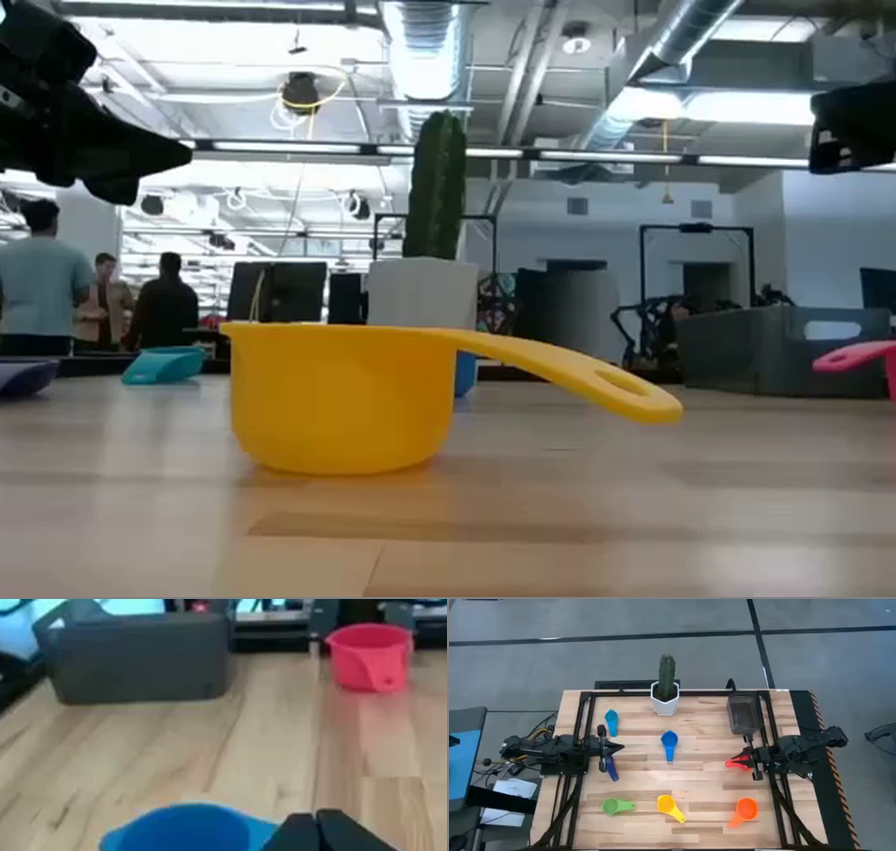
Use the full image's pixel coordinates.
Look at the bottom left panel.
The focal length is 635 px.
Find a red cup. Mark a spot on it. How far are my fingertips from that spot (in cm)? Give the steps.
Where the fingertips would meet: at (312, 838), depth: about 11.0 cm
Red cup: at (366, 656), depth: about 60.5 cm
Ahead = object depth - fingertip depth = 60.5 - 11.0 = 49.5 cm
Right of the fingertips: about 9.8 cm
Down from the fingertips: about -8.7 cm
Distance = sqrt(ahead^2 + right^2 + down^2) = sqrt(49.5^2 + 9.8^2 + (-8.7)^2) = 51.2 cm
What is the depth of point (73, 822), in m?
0.46
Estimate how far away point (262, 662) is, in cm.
75.5
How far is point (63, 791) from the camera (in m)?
0.50
